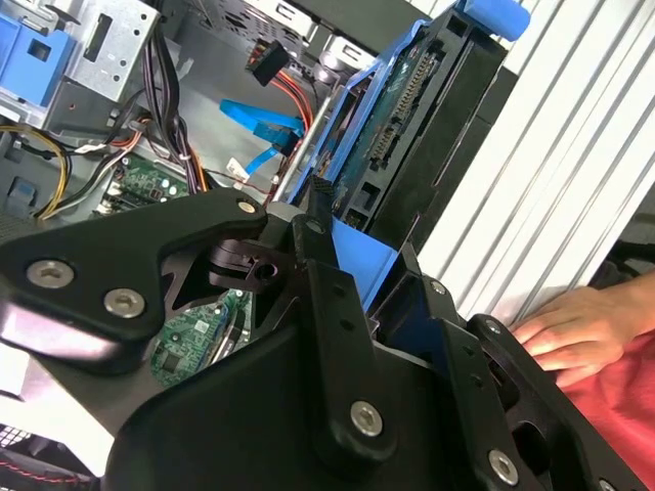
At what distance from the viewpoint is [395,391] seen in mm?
84

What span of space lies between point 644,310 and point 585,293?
3.00 inches

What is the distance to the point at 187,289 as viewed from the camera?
10.5cm

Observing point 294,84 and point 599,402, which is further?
point 599,402

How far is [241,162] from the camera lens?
426mm

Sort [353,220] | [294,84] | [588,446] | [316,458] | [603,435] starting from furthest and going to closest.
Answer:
1. [603,435]
2. [294,84]
3. [353,220]
4. [588,446]
5. [316,458]

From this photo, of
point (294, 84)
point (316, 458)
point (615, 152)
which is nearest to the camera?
point (316, 458)

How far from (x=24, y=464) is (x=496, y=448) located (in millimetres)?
358

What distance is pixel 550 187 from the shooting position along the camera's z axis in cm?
46.7

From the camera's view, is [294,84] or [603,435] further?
[603,435]

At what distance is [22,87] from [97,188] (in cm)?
17.8

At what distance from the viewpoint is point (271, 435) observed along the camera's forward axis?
0.208 ft

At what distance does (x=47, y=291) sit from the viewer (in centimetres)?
6.3

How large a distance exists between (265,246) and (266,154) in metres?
0.260

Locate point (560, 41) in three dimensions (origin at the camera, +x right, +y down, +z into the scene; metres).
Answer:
(0.255, -0.219, 0.436)

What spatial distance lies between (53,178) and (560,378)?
1.924ft

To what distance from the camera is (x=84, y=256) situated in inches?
2.86

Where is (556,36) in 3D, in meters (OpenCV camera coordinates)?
(0.250, -0.224, 0.434)

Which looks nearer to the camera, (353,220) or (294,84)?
(353,220)

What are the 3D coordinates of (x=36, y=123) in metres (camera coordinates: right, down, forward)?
(-0.180, -0.074, 0.249)

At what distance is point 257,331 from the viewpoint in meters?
0.109

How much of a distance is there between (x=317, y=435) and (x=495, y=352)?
71 millimetres

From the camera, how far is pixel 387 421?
0.066m
